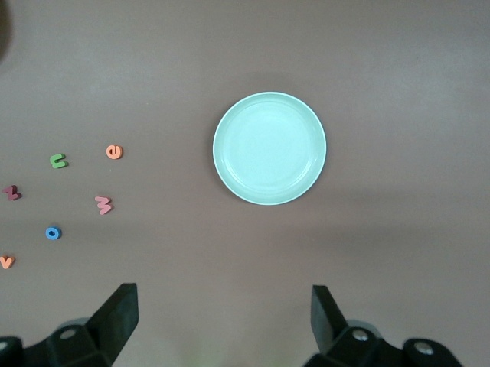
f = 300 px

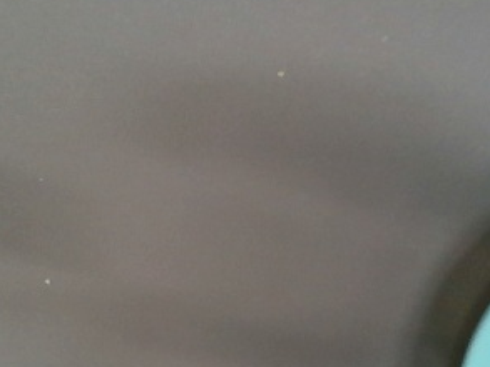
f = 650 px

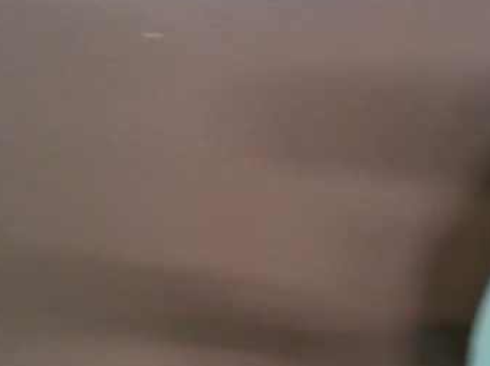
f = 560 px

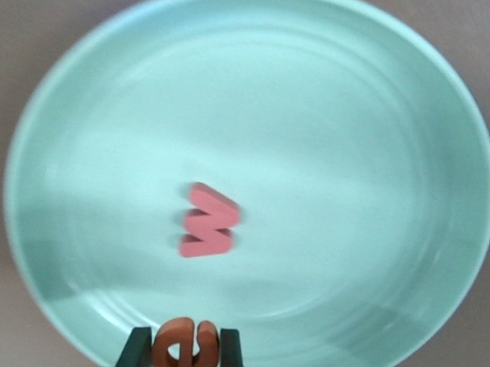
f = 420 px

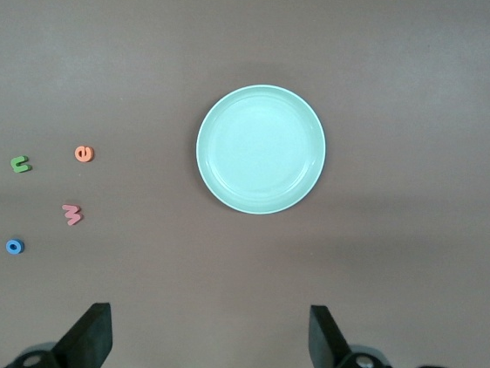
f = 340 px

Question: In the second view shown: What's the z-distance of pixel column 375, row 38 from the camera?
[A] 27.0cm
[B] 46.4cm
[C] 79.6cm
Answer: A

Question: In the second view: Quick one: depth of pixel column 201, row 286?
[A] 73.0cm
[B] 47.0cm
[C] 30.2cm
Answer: C

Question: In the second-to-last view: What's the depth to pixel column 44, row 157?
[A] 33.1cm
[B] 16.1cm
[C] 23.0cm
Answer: B

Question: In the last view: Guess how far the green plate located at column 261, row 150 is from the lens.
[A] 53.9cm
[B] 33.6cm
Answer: A

